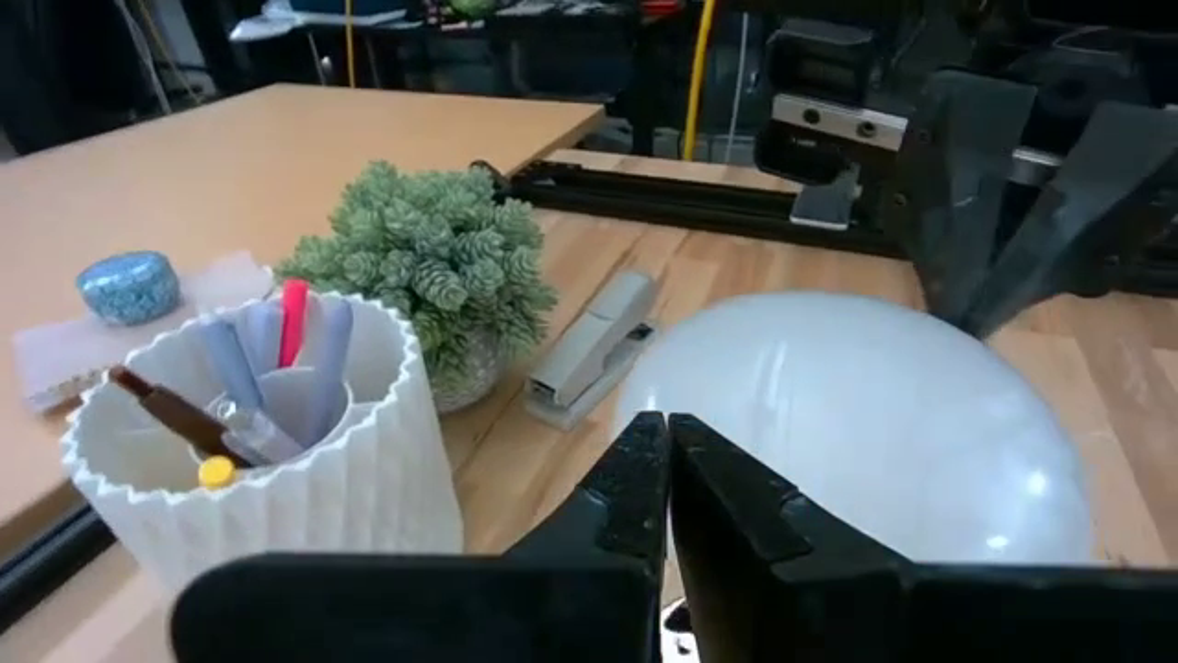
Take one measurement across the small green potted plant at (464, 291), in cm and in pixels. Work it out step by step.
Real span ≈ 13.2 cm
Edges: (344, 191), (532, 349)
Apparent span = √((532 - 344)² + (349 - 191)²) = 246 px
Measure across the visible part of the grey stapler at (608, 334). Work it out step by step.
Real span ≈ 11.7 cm
Edges: (541, 417), (652, 282)
Apparent span = √((652 - 541)² + (417 - 282)²) = 175 px
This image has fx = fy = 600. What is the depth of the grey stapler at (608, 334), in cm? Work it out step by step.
Depth = focal length · real span / apparent span = 600 · 11.7 / 175 = 40.1 cm
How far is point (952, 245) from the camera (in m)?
0.154
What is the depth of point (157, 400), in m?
0.201
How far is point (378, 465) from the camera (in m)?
0.202
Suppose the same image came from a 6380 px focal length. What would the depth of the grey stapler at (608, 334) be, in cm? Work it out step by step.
Depth = focal length · real span / apparent span = 6380 · 11.7 / 175 = 426.5 cm
